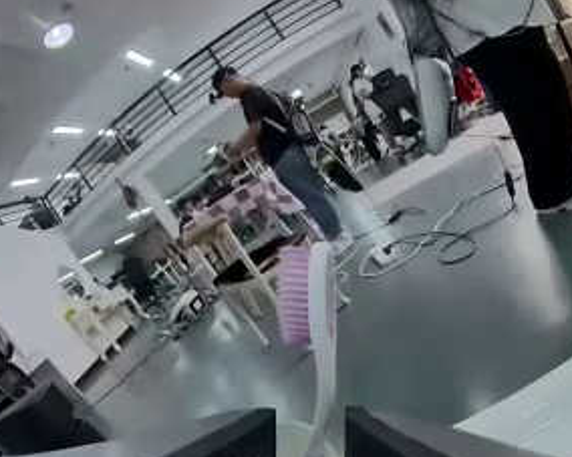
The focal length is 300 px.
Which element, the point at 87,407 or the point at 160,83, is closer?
the point at 87,407

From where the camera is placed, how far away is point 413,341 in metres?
0.886

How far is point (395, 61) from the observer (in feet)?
15.194

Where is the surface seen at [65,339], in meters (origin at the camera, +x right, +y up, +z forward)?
(-2.904, -1.369, 3.389)

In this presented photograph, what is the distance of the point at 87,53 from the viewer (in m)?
5.055

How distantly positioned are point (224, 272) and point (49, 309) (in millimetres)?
3643

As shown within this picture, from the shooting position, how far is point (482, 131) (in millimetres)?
2759

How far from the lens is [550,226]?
0.935 meters

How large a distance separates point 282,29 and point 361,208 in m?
4.254

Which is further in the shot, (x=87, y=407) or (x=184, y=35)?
(x=184, y=35)

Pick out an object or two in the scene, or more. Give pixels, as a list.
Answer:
- pink toothbrush [323, 335]

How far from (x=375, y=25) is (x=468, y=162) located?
3651mm

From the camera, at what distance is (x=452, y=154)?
2712mm

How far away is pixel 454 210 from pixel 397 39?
3.924 metres

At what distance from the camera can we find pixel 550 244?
2.799 feet

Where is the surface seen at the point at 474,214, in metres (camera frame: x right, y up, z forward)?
(0.955, 0.088, 1.393)

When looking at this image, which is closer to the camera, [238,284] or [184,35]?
[238,284]

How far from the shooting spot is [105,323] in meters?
3.870
